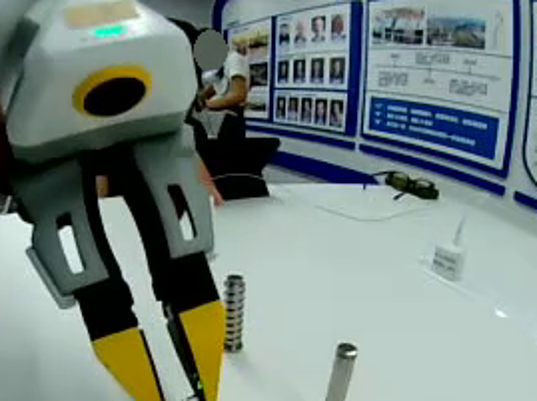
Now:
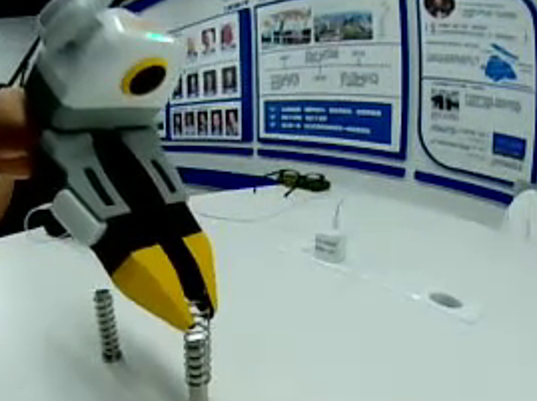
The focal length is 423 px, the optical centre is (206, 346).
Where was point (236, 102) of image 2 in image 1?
[342, 94]
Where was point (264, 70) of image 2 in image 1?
[373, 66]
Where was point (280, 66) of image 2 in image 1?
[389, 64]
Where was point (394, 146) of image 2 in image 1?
[497, 162]
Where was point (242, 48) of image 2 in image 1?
[352, 40]
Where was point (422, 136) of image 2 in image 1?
[525, 157]
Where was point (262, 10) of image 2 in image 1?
[375, 5]
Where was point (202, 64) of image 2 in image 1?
[310, 51]
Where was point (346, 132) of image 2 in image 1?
[450, 141]
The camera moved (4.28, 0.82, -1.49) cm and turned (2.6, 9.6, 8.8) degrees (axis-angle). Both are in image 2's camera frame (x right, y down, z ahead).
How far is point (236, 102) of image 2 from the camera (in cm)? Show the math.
Match in image 1: (342, 94)
Lens distortion: too large to triangulate
Depth ~ 276.9 cm
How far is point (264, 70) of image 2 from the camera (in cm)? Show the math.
Match in image 1: (373, 66)
Lens distortion: too large to triangulate
Depth ~ 243.0 cm
